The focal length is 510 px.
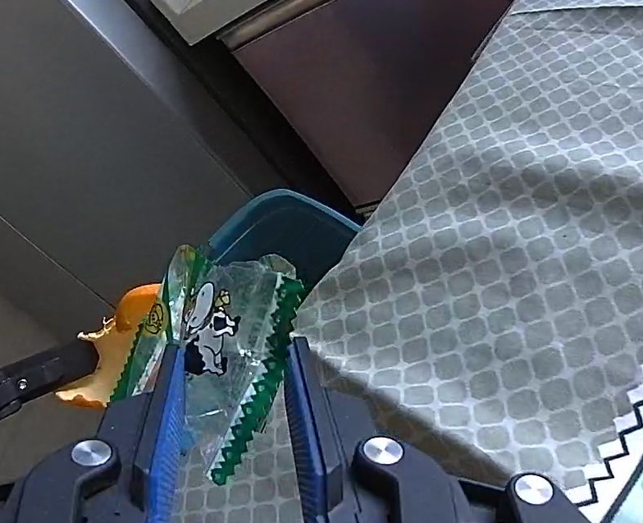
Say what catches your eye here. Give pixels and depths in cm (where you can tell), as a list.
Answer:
- clear plastic wrapper (229,332)
- peel (110,349): 21.5 cm

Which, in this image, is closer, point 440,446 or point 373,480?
point 373,480

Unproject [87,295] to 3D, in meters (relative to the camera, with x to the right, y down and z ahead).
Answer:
(-0.472, 0.073, 0.946)

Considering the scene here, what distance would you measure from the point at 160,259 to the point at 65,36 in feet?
1.328

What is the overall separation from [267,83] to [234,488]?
50.2 cm

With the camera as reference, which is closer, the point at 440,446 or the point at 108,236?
the point at 440,446

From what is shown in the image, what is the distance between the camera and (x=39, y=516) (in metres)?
0.057

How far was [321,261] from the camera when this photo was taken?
0.446 meters

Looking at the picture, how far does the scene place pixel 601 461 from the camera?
0.129 m

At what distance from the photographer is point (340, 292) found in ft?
0.774

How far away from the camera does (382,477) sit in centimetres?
7.4

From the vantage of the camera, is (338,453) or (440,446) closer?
(338,453)

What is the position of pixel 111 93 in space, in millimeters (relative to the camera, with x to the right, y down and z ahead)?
(-238, -194, 521)

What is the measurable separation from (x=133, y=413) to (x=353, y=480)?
0.046 metres

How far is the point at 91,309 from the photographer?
99.8 centimetres

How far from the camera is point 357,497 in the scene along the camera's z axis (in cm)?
7.4

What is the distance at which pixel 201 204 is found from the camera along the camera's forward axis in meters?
0.652

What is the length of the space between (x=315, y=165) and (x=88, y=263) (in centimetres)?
44.9
